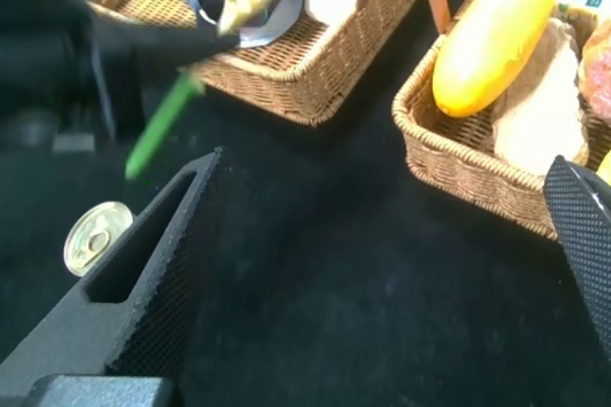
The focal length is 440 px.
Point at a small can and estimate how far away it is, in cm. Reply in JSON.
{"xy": [97, 230], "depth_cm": 36.6}
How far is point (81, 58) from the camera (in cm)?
21.1
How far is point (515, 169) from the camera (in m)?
0.262
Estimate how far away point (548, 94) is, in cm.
29.8
